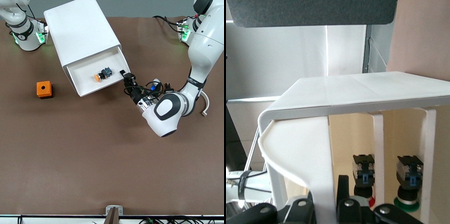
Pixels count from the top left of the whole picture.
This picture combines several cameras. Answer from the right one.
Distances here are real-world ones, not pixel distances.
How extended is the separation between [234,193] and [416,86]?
2.385ft

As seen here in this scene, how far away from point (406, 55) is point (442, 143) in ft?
1.075

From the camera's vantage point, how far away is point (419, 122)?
28.5cm

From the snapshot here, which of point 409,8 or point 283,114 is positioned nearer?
point 283,114

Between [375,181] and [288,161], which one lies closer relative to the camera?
[288,161]

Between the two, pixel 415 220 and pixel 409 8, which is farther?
pixel 409 8

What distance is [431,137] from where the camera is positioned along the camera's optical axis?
26.7cm

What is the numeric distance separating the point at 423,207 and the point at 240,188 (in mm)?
658

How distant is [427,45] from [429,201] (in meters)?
0.313

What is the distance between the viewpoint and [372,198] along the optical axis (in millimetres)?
323

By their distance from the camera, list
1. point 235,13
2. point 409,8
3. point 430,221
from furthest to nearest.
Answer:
point 235,13 → point 409,8 → point 430,221

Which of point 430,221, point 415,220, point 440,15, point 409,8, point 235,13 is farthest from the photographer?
point 235,13

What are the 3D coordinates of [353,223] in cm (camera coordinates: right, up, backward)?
(0.7, -5.0, -9.4)

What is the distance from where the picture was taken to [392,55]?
0.660 m

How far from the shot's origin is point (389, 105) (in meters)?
0.242

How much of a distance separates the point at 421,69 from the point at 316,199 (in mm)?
433

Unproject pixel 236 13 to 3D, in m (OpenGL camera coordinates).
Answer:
(-1.179, 1.155, -2.503)

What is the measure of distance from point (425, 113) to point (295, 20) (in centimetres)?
269.8

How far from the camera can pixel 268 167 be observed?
0.800 ft

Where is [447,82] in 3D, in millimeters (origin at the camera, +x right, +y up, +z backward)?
(173, 47, -329)

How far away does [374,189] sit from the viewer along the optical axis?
0.315 m

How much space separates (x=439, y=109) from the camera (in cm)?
28.3

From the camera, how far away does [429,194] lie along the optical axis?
0.287 metres
